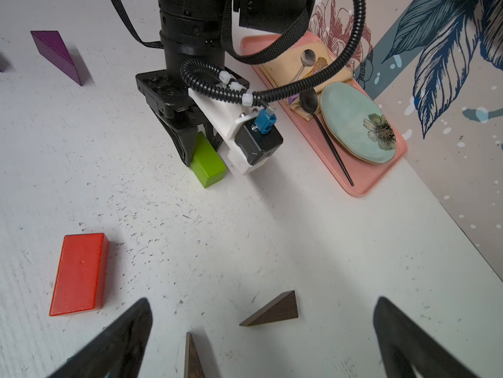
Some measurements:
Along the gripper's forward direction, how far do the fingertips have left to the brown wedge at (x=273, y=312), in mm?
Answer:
92 mm
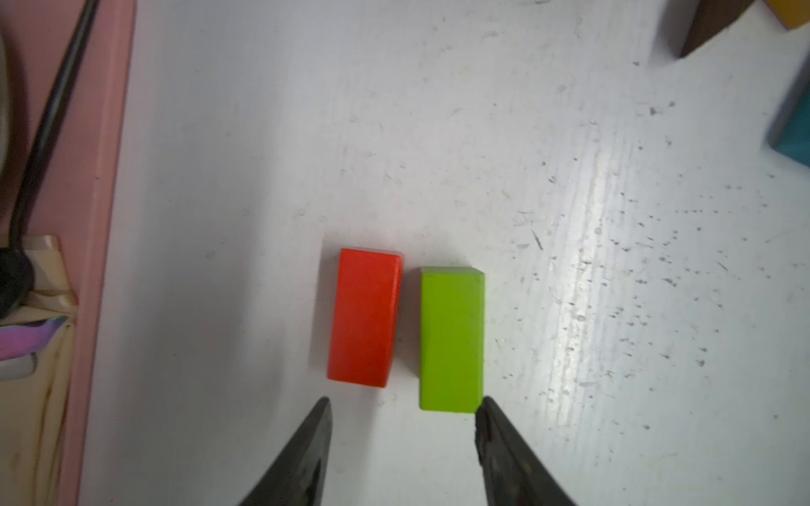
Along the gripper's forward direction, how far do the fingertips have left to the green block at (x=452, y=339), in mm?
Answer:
37 mm
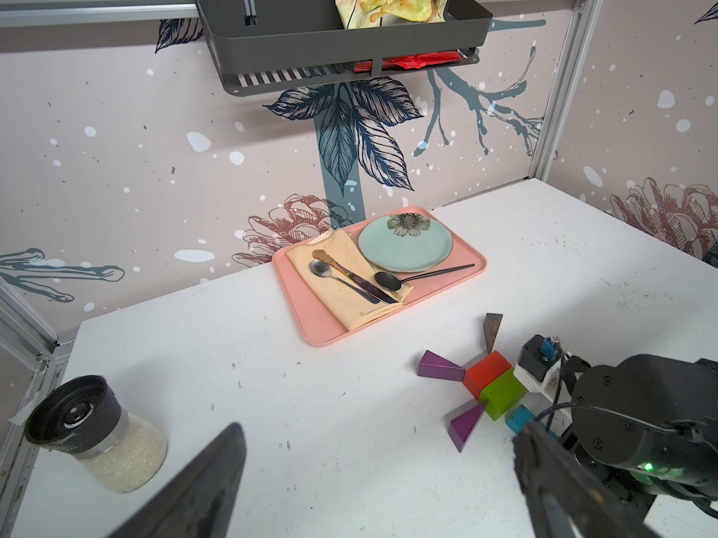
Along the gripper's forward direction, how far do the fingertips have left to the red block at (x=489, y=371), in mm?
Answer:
239 mm
